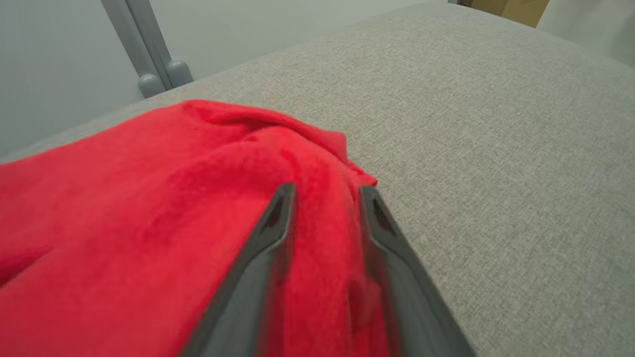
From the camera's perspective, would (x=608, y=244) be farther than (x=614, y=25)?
No

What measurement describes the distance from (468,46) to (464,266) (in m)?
0.269

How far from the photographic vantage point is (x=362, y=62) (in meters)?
0.290

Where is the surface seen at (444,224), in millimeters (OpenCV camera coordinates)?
(73, 27, 165)

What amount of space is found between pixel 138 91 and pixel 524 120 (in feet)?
1.918

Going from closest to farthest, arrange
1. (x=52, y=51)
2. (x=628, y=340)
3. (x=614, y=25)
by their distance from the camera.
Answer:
(x=628, y=340), (x=52, y=51), (x=614, y=25)

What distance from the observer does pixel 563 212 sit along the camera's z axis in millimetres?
175

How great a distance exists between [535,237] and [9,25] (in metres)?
0.621

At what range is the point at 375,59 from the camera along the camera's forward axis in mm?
295

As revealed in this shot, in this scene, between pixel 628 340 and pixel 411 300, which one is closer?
pixel 411 300

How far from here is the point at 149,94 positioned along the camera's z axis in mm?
527

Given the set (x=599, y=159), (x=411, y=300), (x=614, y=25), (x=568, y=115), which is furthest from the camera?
(x=614, y=25)

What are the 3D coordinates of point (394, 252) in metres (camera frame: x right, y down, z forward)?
(0.021, 0.020, 0.076)

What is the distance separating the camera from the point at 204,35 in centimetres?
54.6

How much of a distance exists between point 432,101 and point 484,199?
0.336ft

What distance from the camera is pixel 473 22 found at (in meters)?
0.375

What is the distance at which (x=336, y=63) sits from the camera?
0.956 feet

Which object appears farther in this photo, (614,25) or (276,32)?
(614,25)

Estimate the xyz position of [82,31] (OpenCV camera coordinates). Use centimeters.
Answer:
(-35.4, -22.2, 41.7)

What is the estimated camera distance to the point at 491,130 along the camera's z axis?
0.719ft

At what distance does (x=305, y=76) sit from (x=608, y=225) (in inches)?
10.02

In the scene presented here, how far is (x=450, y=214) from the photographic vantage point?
169 millimetres

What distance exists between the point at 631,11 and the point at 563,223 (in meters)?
2.364
